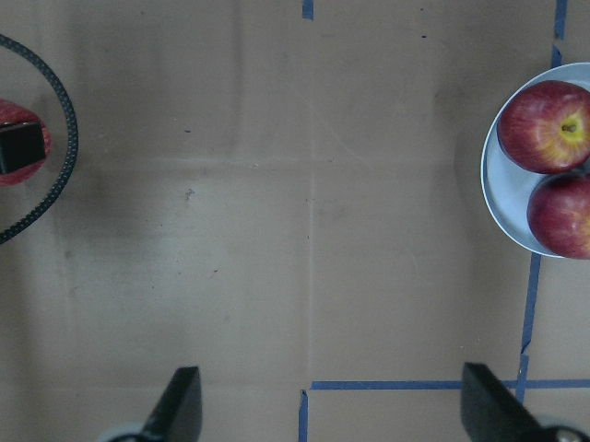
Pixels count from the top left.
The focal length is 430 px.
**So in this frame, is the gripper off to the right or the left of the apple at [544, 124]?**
left

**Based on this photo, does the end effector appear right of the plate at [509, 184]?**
no

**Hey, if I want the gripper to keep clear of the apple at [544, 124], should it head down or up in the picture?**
down

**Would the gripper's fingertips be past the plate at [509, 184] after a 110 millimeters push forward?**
no

